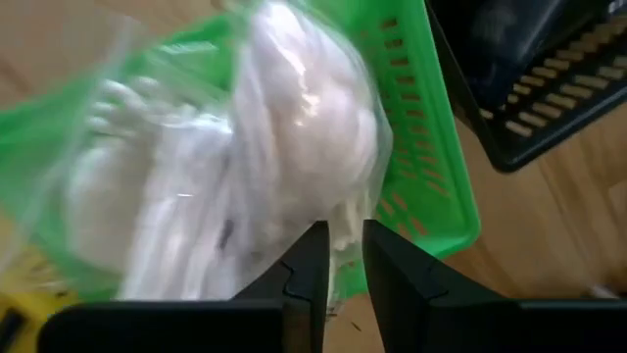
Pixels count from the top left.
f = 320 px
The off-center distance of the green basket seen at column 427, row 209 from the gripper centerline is 3.7 centimetres right.
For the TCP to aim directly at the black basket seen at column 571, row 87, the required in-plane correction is 9.8 centimetres right and 4.4 centimetres up.
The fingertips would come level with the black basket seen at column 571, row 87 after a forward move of 4.4 centimetres.
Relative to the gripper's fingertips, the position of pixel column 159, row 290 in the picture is lower.
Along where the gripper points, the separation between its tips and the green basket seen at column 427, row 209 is 3.0 centimetres.
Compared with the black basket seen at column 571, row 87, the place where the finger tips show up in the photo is lower.
